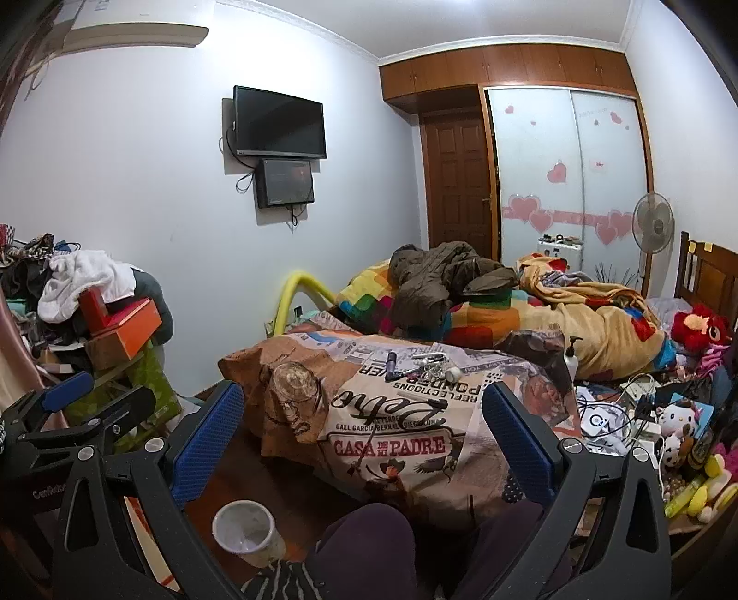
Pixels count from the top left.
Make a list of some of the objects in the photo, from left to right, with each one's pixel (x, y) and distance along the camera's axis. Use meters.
- black flat-screen television: [267, 123]; 1.324 m
- yellow foam tube: [296, 279]; 1.759 m
- dark green jacket: [428, 283]; 0.905 m

